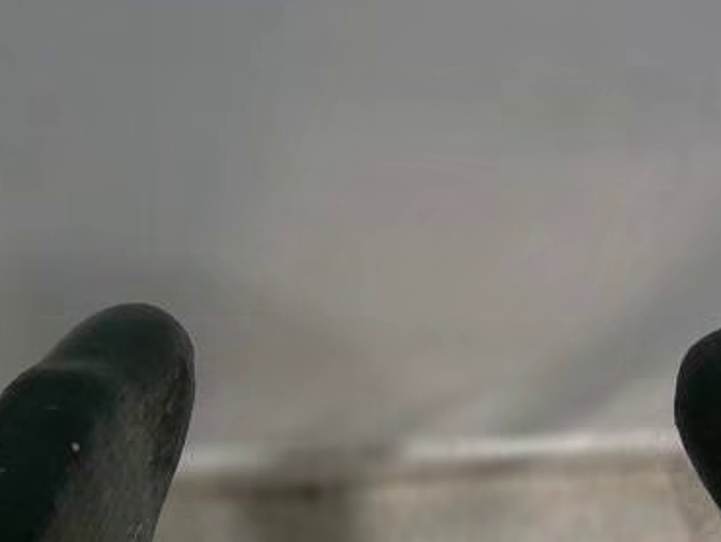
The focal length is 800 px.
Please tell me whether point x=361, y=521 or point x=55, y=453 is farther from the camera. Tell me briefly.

That's point x=361, y=521.

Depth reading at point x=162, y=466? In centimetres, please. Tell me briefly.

The depth is 9.2cm.

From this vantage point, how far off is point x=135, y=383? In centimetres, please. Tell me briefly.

Point x=135, y=383 sits about 8.2cm away.

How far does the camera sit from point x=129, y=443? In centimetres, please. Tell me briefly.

Approximately 7.9cm.

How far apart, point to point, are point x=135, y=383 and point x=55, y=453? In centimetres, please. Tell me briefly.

Roughly 1.6cm.

